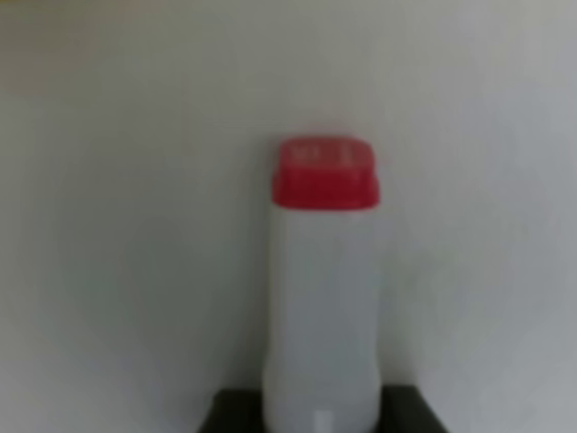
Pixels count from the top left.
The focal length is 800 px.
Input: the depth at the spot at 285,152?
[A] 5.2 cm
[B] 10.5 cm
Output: B
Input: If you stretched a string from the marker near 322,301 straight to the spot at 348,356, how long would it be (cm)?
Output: 0.8 cm
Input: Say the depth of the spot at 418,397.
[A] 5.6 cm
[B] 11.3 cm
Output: B
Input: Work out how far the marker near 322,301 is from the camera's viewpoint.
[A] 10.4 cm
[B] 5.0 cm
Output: A
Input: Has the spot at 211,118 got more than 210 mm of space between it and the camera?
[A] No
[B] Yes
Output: A
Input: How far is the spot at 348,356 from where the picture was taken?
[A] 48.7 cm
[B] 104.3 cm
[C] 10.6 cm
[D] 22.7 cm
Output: C
